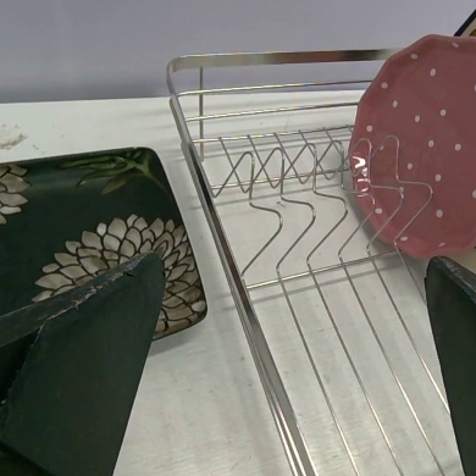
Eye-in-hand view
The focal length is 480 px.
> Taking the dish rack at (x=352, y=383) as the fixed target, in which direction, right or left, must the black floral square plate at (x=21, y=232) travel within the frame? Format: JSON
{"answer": "right"}
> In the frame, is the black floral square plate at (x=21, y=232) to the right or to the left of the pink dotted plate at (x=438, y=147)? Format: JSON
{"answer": "left"}
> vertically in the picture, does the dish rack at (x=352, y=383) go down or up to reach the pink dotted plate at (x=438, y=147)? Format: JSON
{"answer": "up"}
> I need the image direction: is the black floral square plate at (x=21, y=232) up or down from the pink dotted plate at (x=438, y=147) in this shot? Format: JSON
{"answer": "down"}
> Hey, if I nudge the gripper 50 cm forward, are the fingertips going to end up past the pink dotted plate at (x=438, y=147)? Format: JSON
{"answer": true}
